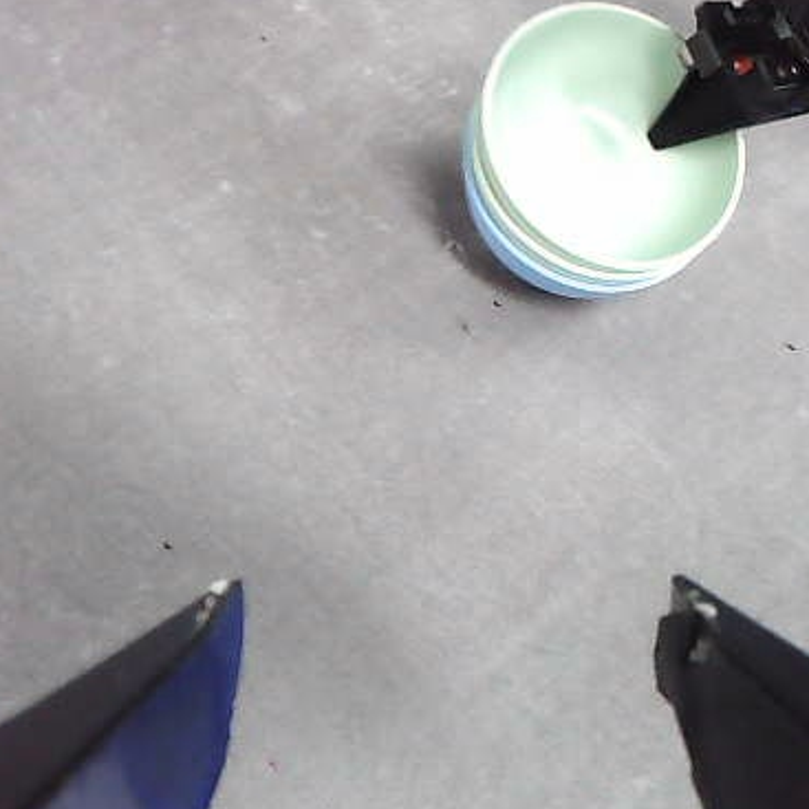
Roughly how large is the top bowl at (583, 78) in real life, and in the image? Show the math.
Physical span ≈ 14.1 cm
Edges: (527, 25), (679, 257)
Span in pixels = sqrt((679 - 527)^2 + (257 - 25)^2) = 277 px
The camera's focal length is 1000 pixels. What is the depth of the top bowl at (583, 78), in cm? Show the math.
Depth = focal length * physical span / span in pixels = 1000 * 14.1 / 277 = 50.9 cm
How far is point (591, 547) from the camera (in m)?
0.488
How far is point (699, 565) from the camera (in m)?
0.491
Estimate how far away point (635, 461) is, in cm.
51.6
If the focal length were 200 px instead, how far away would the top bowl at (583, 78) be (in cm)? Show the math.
Depth = focal length * physical span / span in pixels = 200 * 14.1 / 277 = 10.2 cm
